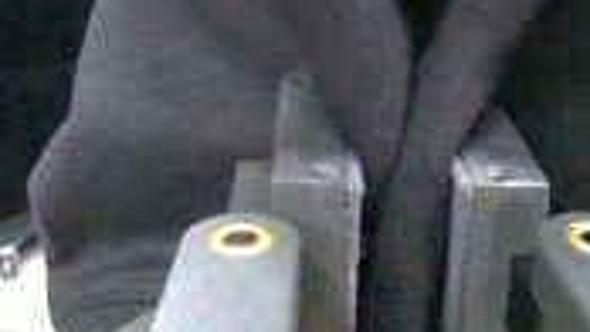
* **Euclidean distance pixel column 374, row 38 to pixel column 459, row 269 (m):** 0.03
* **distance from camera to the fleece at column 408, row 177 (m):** 0.08
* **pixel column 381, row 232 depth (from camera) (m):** 0.08
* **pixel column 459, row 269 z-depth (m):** 0.08
